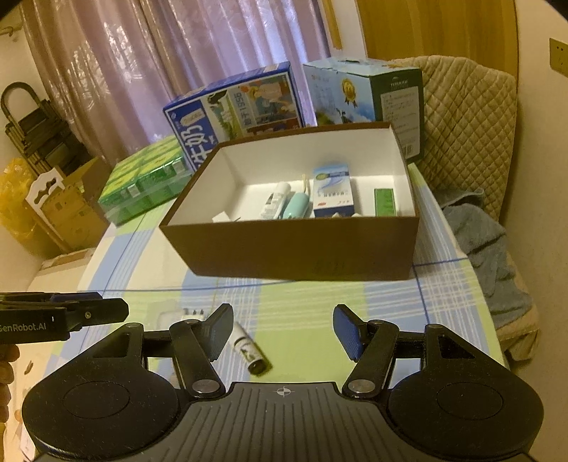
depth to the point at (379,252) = 29.7 cm
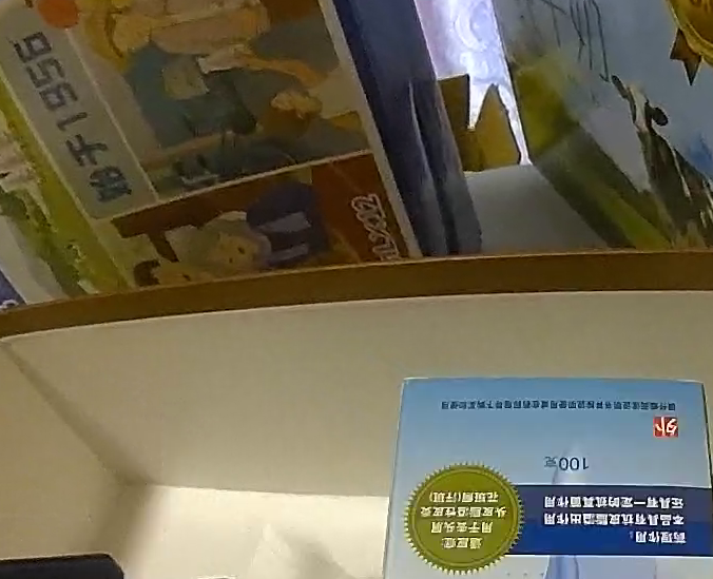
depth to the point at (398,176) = 27.4 cm
